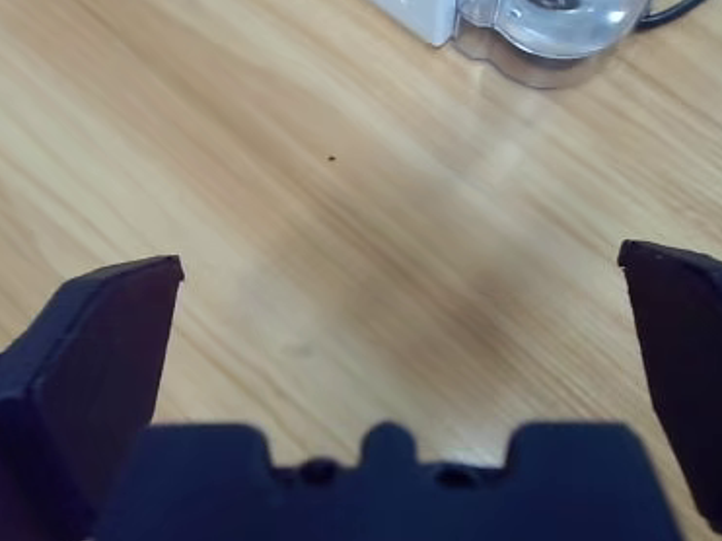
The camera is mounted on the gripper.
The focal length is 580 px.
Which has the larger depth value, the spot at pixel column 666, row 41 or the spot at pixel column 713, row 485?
the spot at pixel column 666, row 41
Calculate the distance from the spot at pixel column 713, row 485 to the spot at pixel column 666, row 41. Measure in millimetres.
255 mm
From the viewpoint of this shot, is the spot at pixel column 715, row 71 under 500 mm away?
yep
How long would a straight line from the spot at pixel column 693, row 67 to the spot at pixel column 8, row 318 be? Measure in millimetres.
340 mm
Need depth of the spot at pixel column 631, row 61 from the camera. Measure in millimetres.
273 mm
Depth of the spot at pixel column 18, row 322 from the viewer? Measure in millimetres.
270 mm
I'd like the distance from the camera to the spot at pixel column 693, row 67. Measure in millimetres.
270 mm
